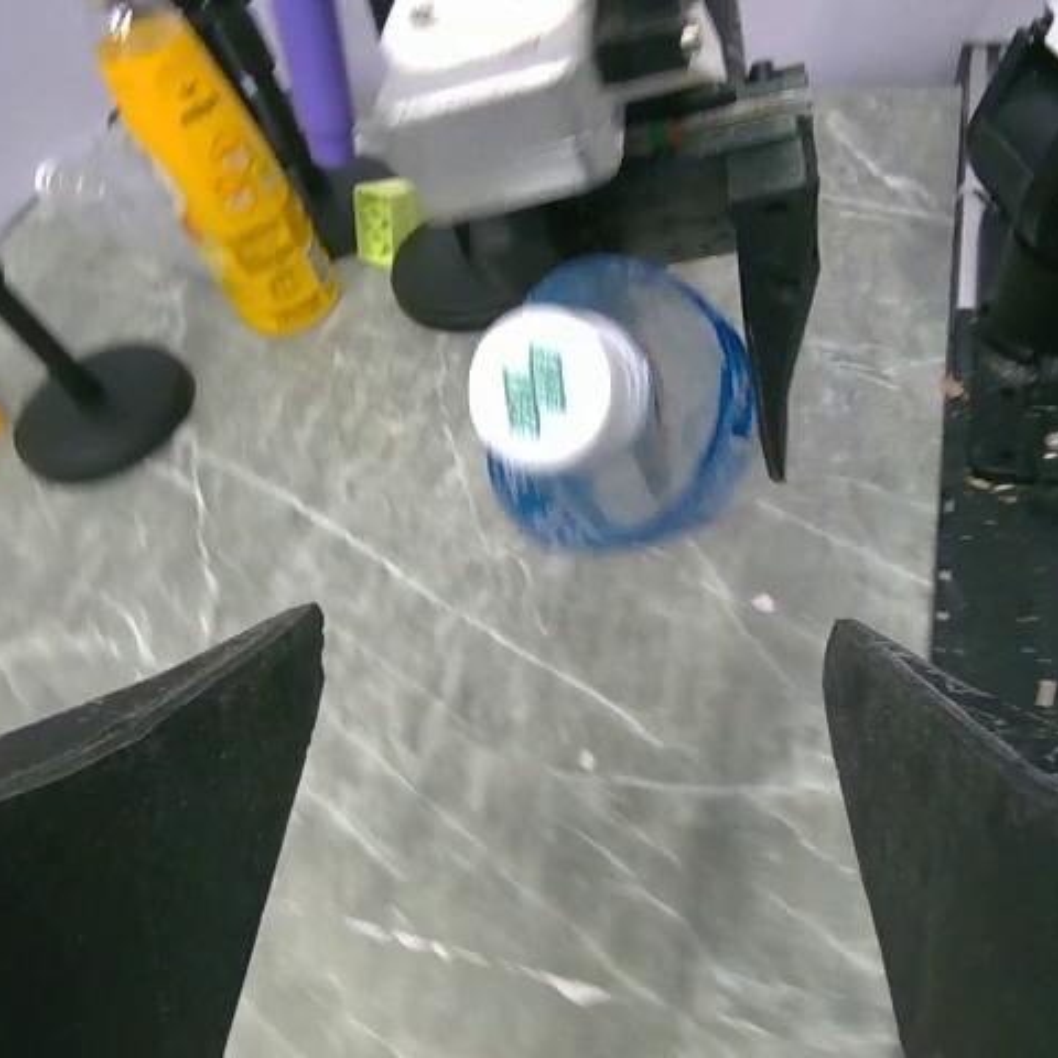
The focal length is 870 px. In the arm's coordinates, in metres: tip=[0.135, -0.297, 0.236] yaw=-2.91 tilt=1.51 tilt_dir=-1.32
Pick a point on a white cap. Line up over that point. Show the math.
White cap: pixel (549, 389)
Going straight down, the gripper lands at: (689, 921)
Gap right in the picture ≈ -0.002 m
Gap up in the picture ≈ 0.042 m
Picture right, in the arm's axes = (cos(yaw), sin(yaw)) = (cos(-2.91), sin(-2.91)) = (-0.973, -0.230)
Picture up, in the arm's axes = (-sin(yaw), cos(yaw)) = (0.230, -0.973)
Move = gap right · picture right + gap up · picture up = -0.002 · (-0.973, -0.230) + 0.042 · (0.230, -0.973) = (0.012, -0.040) m
Goal = tip + move = (0.135, -0.297) + (0.012, -0.040) = (0.147, -0.337) m
Length of the move = √(0.012² + (-0.040)²) = 0.042 m
Lined up to begin with (within 0.02 m)? 0.042 ≥ 0.02, so no
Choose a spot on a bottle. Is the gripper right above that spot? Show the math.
Bottle: pixel (666, 452)
Going straight down, the gripper lands at: (689, 921)
Gap right in the picture ≈ 0.016 m (measured in the arm's xy plane; from this camera angle, the point appears left of the landing spot)
Gap up in the picture ≈ 0.051 m
Picture right, in the arm's axes = (cos(yaw), sin(yaw)) = (cos(-2.91), sin(-2.91)) = (-0.973, -0.230)
Picture up, in the arm's axes = (-sin(yaw), cos(yaw)) = (0.230, -0.973)
Move = gap right · picture right + gap up · picture up = 0.016 · (-0.973, -0.230) + 0.051 · (0.230, -0.973) = (-0.004, -0.053) m
Goal = tip + move = (0.135, -0.297) + (-0.004, -0.053) = (0.131, -0.350) m
Length of the move = √((-0.004)² + (-0.053)²) = 0.053 m
Lined up (within 0.02 m)? 0.053 ≥ 0.02, so no
